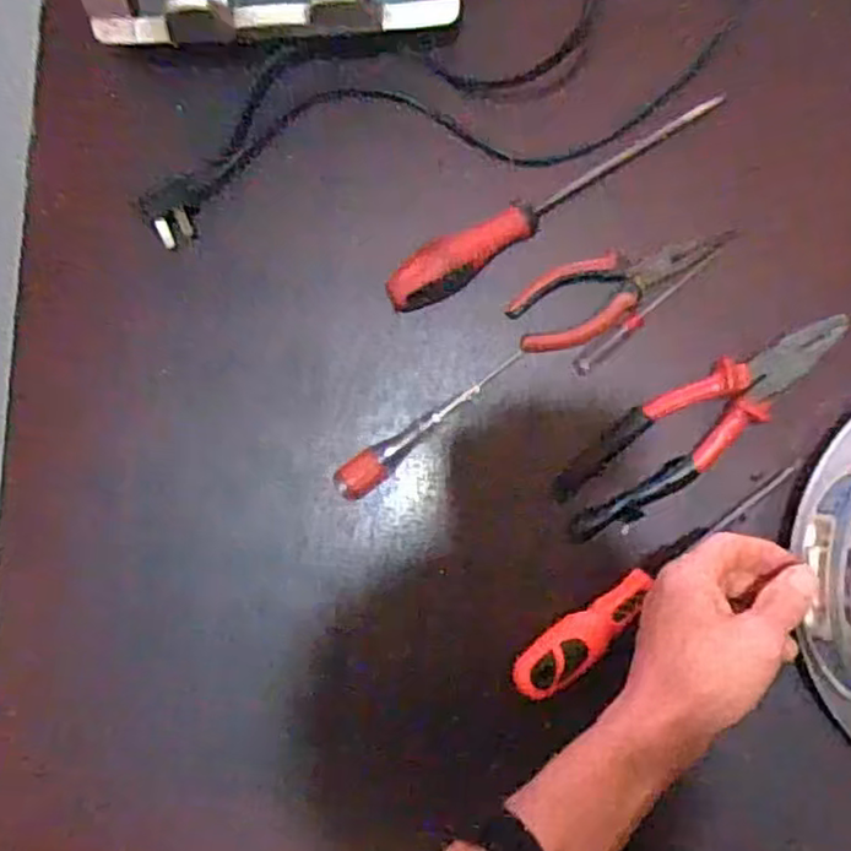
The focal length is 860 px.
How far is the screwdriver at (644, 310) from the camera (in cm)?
56.4
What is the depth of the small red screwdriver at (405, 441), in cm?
56.3
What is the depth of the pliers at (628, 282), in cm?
57.0
